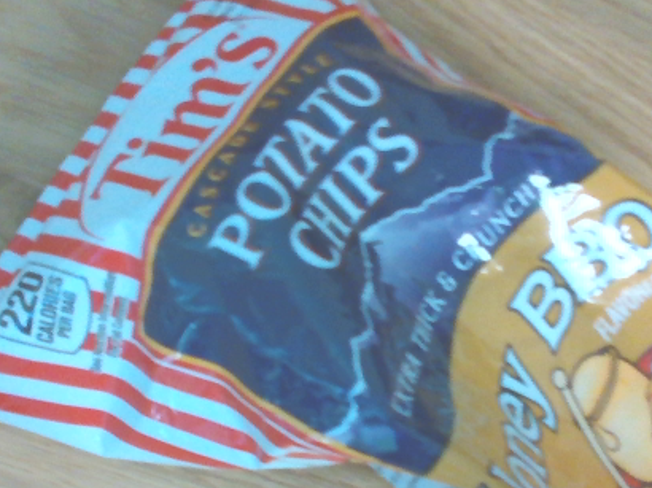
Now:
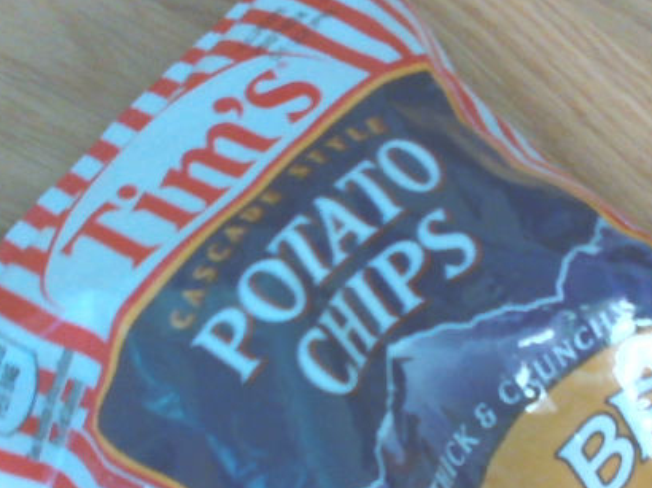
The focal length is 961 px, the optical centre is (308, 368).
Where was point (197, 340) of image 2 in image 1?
[212, 244]
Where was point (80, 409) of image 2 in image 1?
[127, 321]
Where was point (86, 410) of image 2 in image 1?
[132, 321]
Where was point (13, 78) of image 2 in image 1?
[30, 65]
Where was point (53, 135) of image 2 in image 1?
[68, 109]
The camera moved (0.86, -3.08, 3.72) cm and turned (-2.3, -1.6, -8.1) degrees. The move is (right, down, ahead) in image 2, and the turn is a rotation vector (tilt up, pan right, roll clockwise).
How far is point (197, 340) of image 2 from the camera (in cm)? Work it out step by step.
In image 1: (212, 244)
Lens distortion: small
Without the rotation = (212, 244) rotated by (2.3, 1.6, 8.1) degrees = (260, 195)
Parallax in y = 195 - 340 = -145 px
Pixels from centre = 195 - 368 = -173 px
Depth = (focal length × move down - pixels from centre × move ahead) / parallax = (961 × (-3.08) - (-173) × 3.72) / (-145) = (-2959.88 - (-643.56)) / (-145) = -2316.32 / (-145) = 16.0 cm
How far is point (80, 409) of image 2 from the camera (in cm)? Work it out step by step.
In image 1: (127, 321)
Lens distortion: small
Without the rotation = (127, 321) rotated by (2.3, 1.6, 8.1) degrees = (165, 260)
Parallax in y = 260 - 409 = -149 px
Pixels from centre = 260 - 368 = -108 px
Depth = (focal length × move down - pixels from centre × move ahead) / parallax = (961 × (-3.08) - (-108) × 3.72) / (-149) = (-2959.88 - (-401.76)) / (-149) = -2558.12 / (-149) = 17.2 cm
